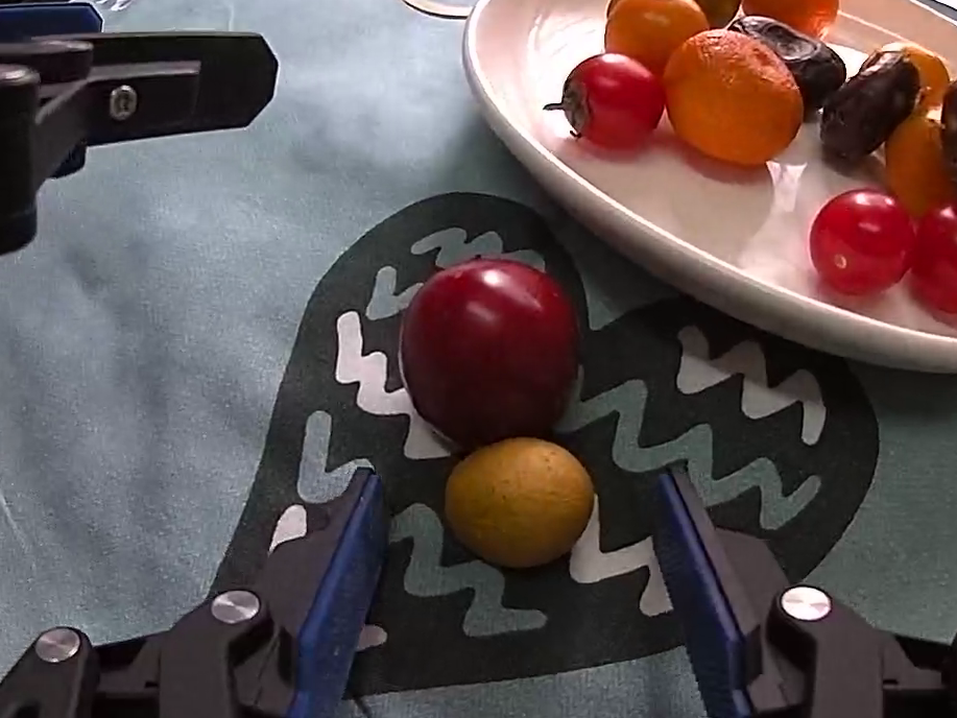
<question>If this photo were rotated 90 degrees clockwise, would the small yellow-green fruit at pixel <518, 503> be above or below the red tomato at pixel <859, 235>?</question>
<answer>Above.</answer>
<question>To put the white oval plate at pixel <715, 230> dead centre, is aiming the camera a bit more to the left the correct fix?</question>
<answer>No.</answer>
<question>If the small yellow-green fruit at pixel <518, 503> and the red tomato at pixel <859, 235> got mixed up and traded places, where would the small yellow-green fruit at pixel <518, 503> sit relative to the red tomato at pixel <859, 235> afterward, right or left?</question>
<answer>Right.</answer>
